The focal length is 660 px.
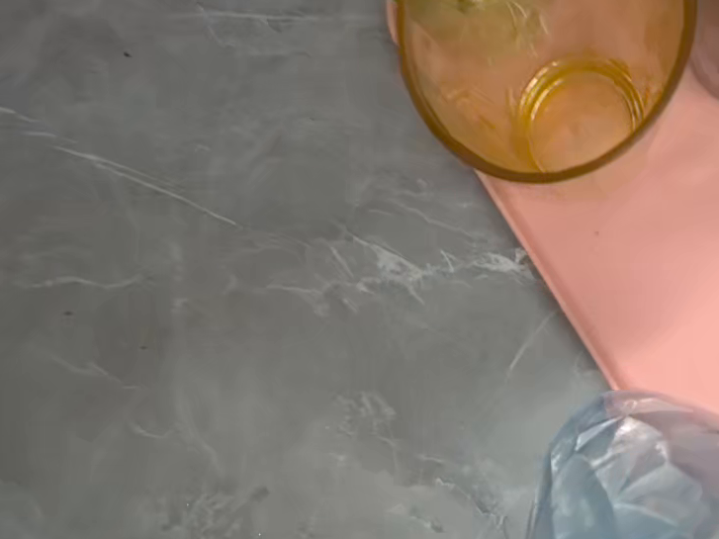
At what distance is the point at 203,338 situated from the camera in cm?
39.7

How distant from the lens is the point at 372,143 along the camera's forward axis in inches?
14.18

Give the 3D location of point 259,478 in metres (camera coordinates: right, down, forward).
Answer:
(-0.053, 0.110, 0.382)

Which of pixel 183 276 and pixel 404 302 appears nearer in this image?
pixel 404 302

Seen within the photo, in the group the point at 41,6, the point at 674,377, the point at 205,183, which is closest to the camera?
the point at 674,377

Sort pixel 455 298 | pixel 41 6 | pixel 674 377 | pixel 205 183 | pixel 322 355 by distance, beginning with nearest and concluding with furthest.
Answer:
pixel 674 377
pixel 455 298
pixel 322 355
pixel 205 183
pixel 41 6

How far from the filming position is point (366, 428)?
357mm

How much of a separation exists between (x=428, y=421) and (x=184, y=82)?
0.215m

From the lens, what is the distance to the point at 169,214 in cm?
40.7

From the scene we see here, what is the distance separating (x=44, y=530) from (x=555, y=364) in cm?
32.4

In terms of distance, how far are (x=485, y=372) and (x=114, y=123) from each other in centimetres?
24.3

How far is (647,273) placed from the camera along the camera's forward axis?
0.298m

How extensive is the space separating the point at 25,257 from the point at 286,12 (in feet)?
0.669

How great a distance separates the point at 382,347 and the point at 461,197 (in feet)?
0.275

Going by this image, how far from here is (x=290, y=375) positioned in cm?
37.6

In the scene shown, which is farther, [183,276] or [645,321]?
[183,276]

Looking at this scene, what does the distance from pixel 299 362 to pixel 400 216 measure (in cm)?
9.2

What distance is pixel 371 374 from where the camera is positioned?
0.357 meters

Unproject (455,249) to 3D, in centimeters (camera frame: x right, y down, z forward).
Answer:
(5.0, -0.9, 34.0)

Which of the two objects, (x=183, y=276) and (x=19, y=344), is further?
(x=19, y=344)

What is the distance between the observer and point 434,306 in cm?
34.4

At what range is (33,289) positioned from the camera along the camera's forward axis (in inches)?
17.43

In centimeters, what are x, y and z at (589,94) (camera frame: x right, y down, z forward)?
(10.9, -7.7, 31.1)
